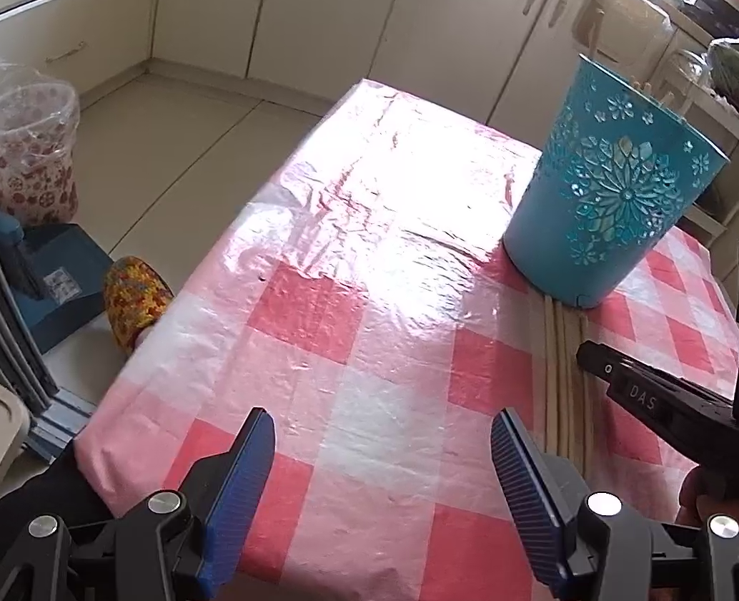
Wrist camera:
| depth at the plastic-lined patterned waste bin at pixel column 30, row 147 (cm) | 56.3 |
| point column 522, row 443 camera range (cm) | 9.8 |
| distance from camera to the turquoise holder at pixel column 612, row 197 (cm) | 24.4 |
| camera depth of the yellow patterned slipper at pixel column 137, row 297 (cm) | 58.4 |
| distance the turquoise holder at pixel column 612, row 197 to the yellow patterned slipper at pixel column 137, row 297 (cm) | 60.4 |
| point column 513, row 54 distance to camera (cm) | 103.4 |
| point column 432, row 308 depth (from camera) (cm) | 26.9 |
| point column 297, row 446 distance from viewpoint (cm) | 18.2 |
